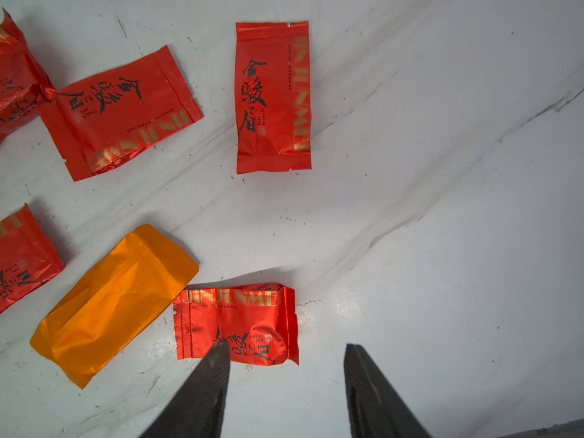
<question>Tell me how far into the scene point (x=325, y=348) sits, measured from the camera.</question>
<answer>Around 8 inches</answer>
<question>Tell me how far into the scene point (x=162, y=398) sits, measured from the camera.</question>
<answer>Around 8 inches</answer>
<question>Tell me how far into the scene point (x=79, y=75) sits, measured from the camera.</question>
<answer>Around 7 inches</answer>
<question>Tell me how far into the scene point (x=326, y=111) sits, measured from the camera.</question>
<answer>Around 8 inches</answer>
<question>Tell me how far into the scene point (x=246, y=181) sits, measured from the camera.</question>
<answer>Around 8 inches</answer>
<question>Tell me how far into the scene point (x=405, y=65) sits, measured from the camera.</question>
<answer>Around 8 inches</answer>
